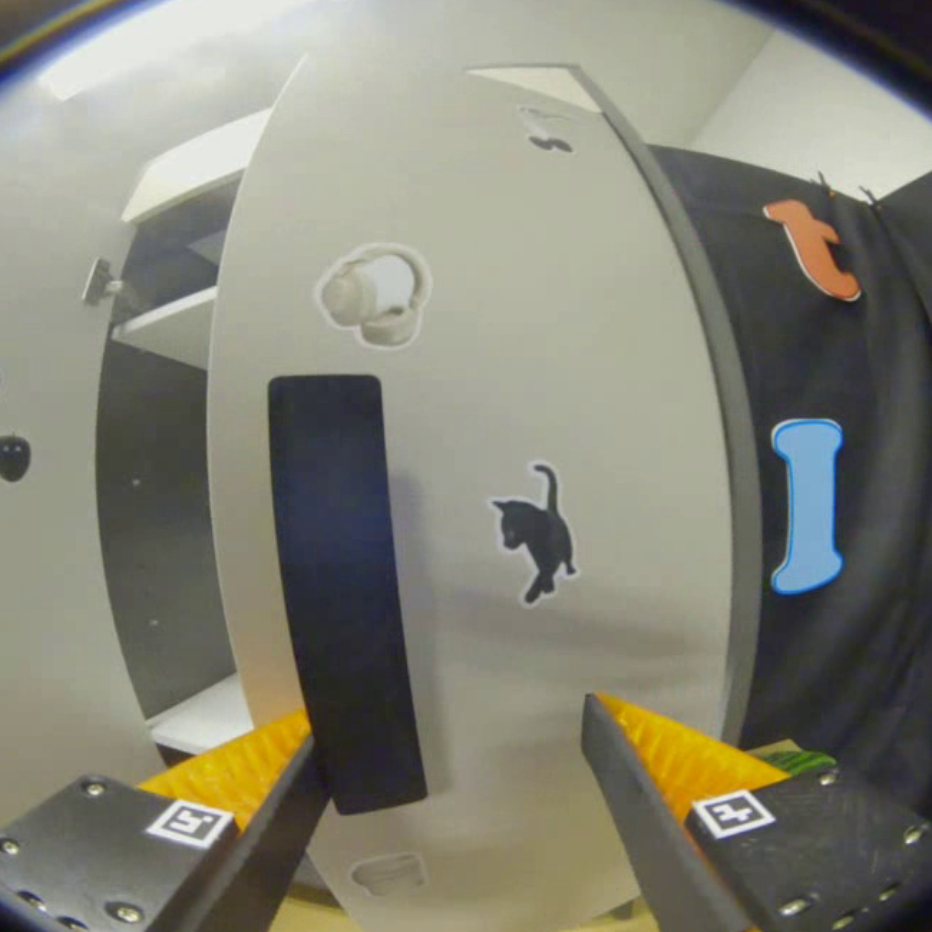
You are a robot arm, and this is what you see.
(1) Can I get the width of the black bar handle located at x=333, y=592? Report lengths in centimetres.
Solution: 3.1cm
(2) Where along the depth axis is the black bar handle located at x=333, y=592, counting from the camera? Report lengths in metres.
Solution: 0.114m
